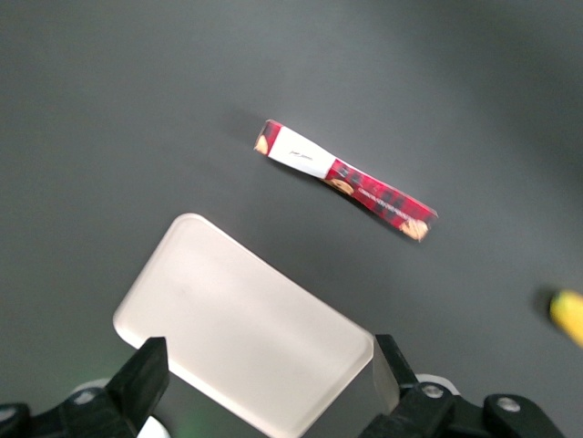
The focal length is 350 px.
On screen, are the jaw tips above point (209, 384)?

yes

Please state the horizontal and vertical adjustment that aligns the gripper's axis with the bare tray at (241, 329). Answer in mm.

left by 72 mm and down by 191 mm

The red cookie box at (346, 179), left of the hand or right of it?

right

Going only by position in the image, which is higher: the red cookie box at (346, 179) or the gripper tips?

the red cookie box at (346, 179)

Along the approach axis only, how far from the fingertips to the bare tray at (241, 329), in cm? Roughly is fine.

40 cm

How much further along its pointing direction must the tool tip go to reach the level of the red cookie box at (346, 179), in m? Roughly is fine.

0.35 m

